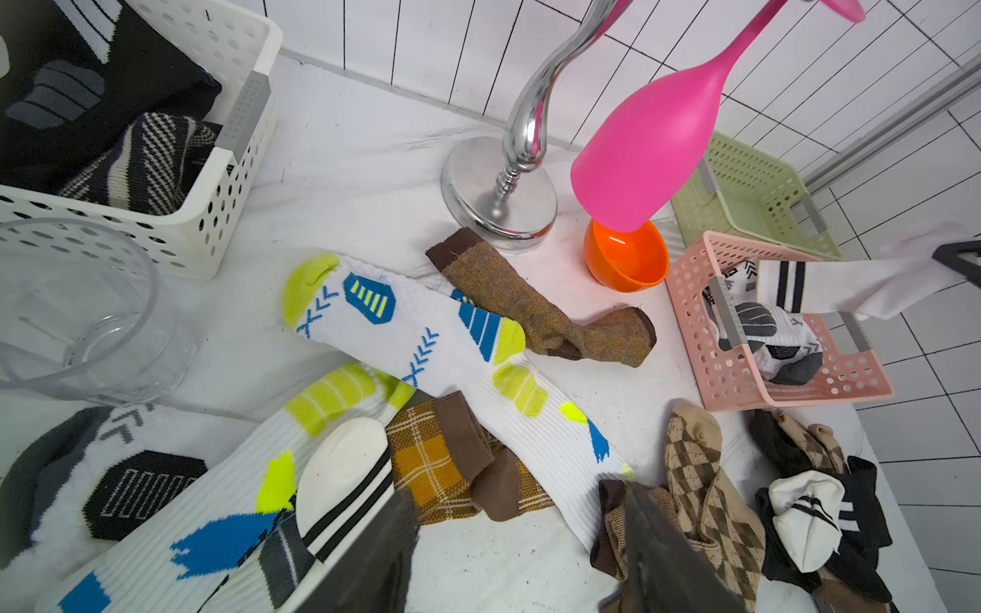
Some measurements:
sideways move needed to align with the white basket at (230, 39) (cm)? No need to be exact. Positive means right.
Answer:
-24
How far left or right of the fingertips is the brown sock at (618, 337) (cm)? No need to be exact. Positive means right.
Answer:
+12
fingertips—the orange bowl at (641, 264) distance (cm)? No need to be exact.
Answer:
40
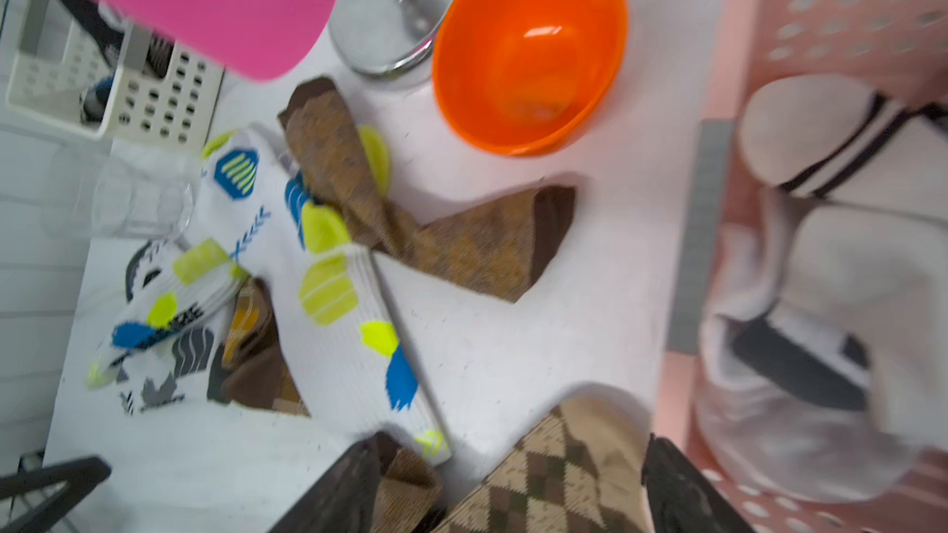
sideways move needed to align with the pink basket at (910, 8) (cm)? No need to be exact. Positive means right.
Answer:
+16
How far left or right of the fingertips is the plaid brown sock at (492, 247) (cm)? No need to be exact. Count right as positive.
Answer:
-1
fingertips—the tan argyle sock at (550, 521) distance (cm)? No need to be exact.
Answer:
15
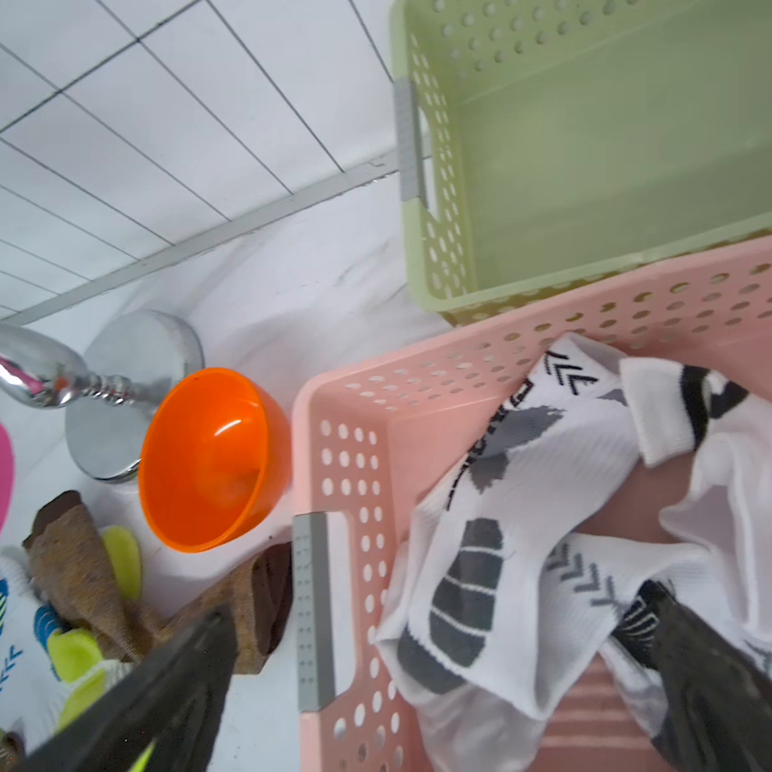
sideways move needed to align with the pale green plastic basket at (622, 132) (cm)? No need to be exact. Positive means right.
Answer:
+12
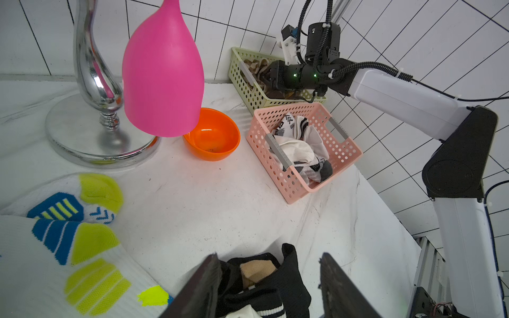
sideways move needed to align with the glossy orange bowl at (213, 140) (cm)? No need to be exact. Use signs: + is right.
Answer:
-11
